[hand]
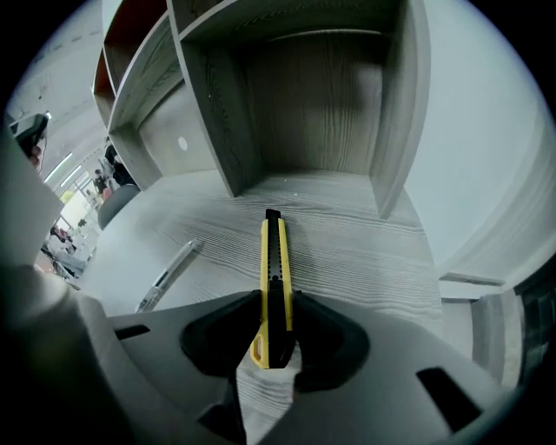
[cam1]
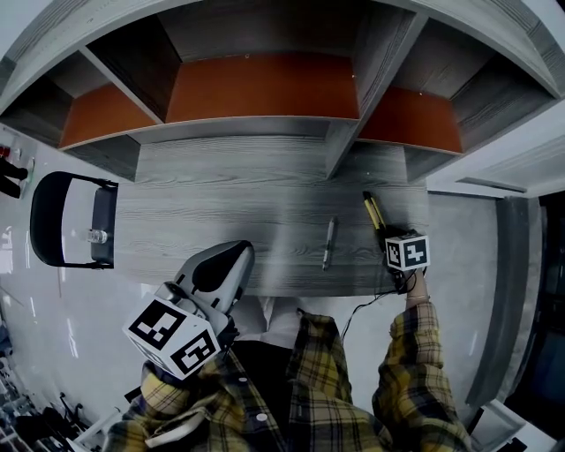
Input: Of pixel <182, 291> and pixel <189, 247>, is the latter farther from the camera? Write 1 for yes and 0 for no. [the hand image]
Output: 1
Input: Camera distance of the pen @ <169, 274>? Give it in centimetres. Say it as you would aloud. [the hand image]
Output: fourteen centimetres
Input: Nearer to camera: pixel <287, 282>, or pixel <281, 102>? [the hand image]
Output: pixel <287, 282>
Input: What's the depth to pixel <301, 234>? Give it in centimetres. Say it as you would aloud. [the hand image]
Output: sixteen centimetres
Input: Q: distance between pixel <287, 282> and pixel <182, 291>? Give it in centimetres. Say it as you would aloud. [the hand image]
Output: thirteen centimetres
